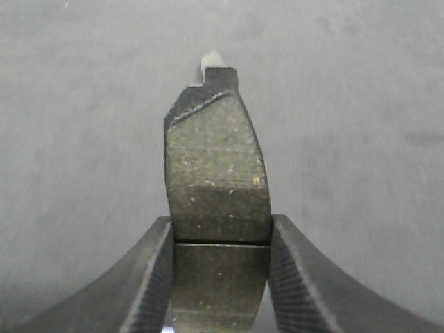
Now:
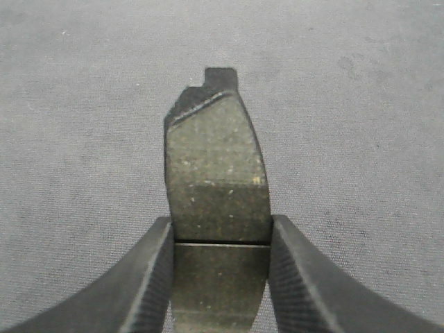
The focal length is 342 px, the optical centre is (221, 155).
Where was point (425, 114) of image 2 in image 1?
[391, 59]
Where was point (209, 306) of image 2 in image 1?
moved
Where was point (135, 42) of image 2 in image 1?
[133, 10]
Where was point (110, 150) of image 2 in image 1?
[115, 99]
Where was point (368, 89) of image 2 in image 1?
[342, 42]
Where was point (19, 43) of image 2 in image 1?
[25, 14]
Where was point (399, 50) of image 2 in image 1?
[370, 10]
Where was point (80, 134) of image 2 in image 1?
[87, 87]
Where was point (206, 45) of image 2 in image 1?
[197, 10]
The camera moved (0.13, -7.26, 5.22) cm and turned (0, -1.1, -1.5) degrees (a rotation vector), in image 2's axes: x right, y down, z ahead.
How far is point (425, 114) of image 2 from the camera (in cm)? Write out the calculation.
Same point in image 1: (391, 59)
Lens distortion: small
Corrected for the turn = (391, 59) rotated by (0, 1.1, 1.5) degrees = (402, 63)
Disparity in y = 63 - 114 = -51 px
Pixels from centre = 63 - 155 = -92 px
Depth = (focal length * move down - pixels from centre * move ahead) / disparity = (342 * (-7.26) - (-92) * 5.22) / (-51) = (-2482.92 - (-480.24)) / (-51) = -2002.68 / (-51) = 39.3 cm
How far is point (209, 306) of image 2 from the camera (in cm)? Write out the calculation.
Same point in image 1: it moved, so can't triangulate
Estimated depth ~ 13.4 cm
